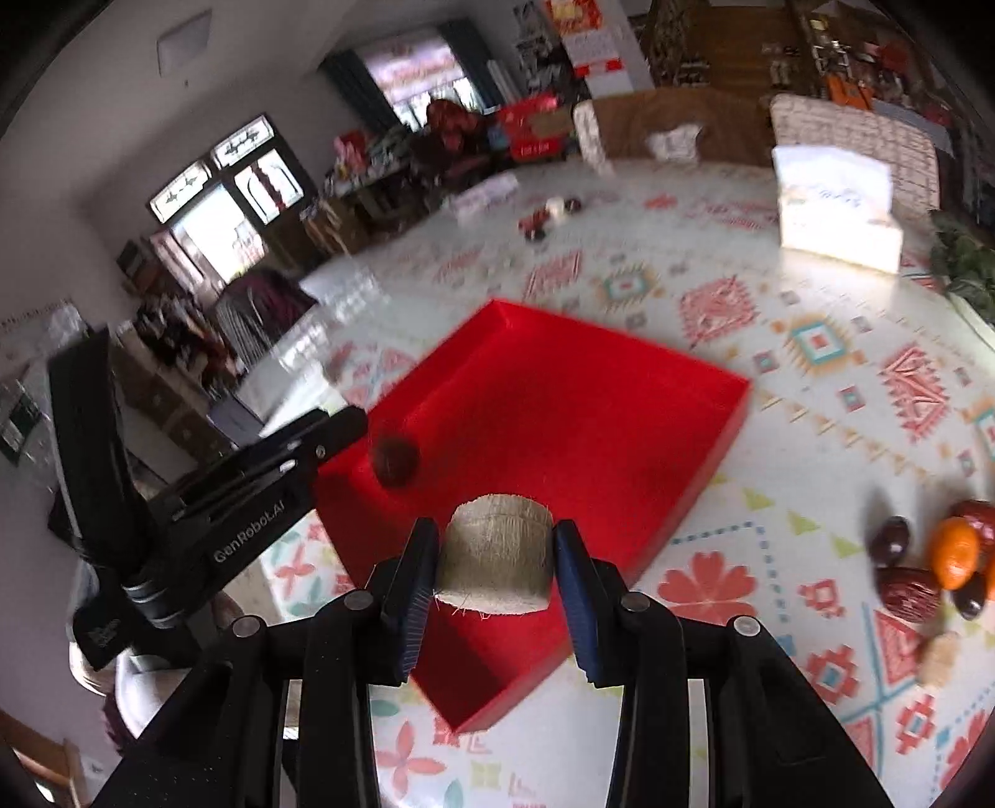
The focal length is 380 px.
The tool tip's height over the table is 3.3 inches.
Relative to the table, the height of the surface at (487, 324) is 0.7 inches.
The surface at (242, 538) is 5.4 inches above the table.
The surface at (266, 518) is 5.2 inches above the table.
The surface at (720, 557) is 0.0 inches above the table.
